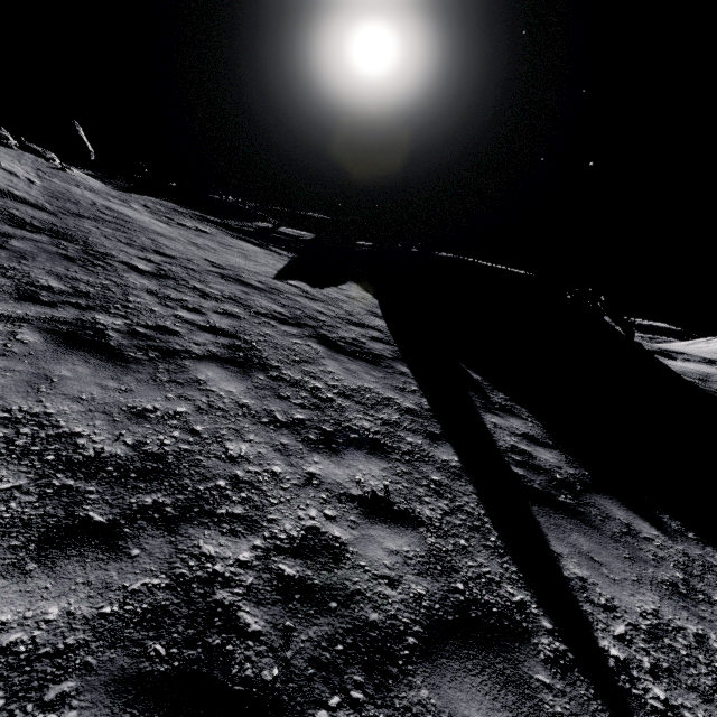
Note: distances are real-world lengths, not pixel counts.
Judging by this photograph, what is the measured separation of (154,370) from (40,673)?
3.10 meters

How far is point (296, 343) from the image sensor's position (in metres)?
6.79

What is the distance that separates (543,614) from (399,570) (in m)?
1.27

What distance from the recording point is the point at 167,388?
4035 millimetres

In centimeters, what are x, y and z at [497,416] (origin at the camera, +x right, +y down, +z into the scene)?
(267, 110, 685)

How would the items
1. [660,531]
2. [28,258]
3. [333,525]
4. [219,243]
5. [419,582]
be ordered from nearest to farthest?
[419,582] < [333,525] < [660,531] < [28,258] < [219,243]

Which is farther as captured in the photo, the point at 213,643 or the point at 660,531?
the point at 660,531

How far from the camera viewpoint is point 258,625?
84.0 inches

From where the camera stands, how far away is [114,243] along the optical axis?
29.6 ft

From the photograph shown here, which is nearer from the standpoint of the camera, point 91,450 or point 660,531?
point 91,450

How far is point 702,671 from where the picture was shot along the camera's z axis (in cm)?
295

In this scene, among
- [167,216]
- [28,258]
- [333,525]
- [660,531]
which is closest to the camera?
[333,525]

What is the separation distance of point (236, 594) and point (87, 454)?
1.67 metres

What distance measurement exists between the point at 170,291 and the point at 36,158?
51.5ft

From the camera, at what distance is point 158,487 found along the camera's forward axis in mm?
2781

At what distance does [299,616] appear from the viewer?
2.26 meters

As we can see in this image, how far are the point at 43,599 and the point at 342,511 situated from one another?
202 centimetres

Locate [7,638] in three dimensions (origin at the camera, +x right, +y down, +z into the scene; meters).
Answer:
(-1.68, 1.34, 1.72)

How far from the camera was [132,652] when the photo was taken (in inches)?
71.9

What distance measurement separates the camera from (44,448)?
276 centimetres

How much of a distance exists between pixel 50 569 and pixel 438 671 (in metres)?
2.38

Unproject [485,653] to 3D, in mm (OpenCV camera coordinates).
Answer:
(871, 2023, 2457)

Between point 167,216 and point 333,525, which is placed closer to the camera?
point 333,525
